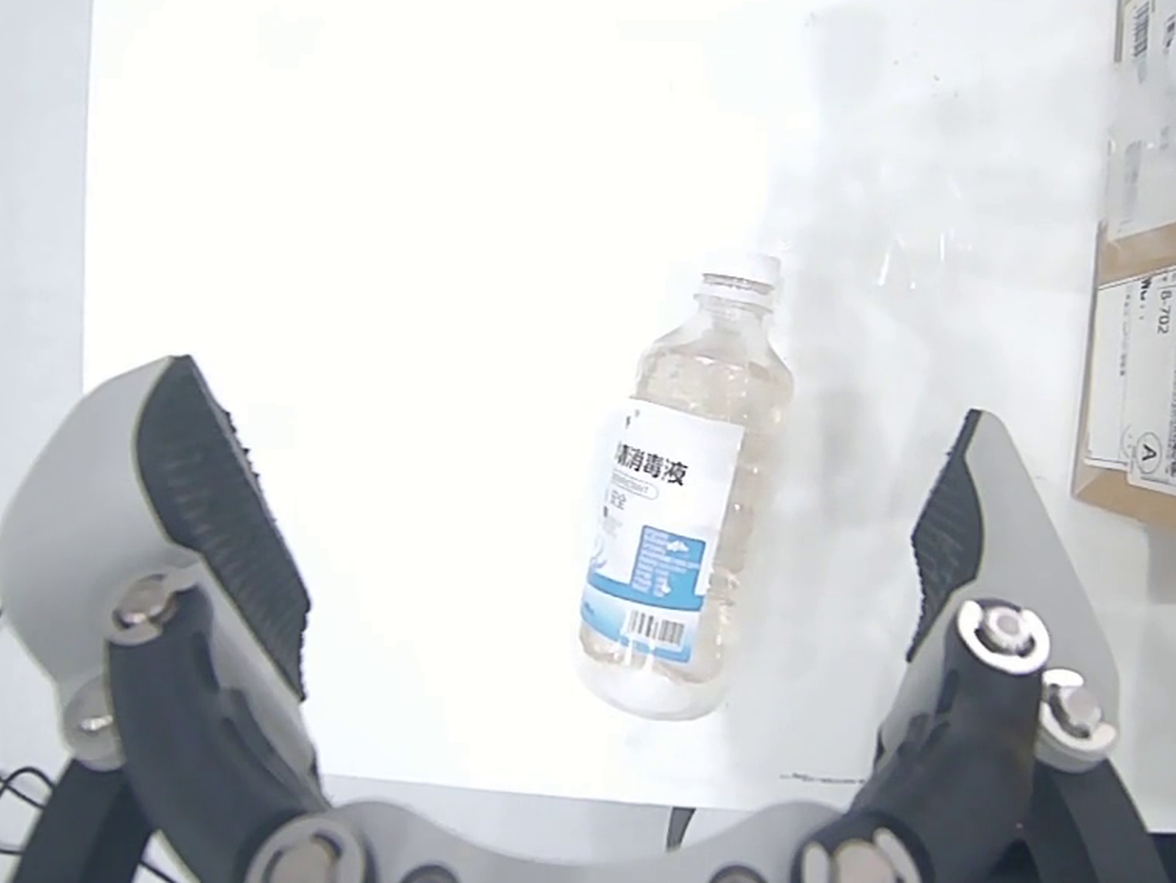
Is the label narrow enough to fit between gripper fingers opened all the way to 1.9 cm?
(1) No
(2) Yes
Answer: 1
Is the bottle under 2 cm wide?
(1) No
(2) Yes
Answer: 1
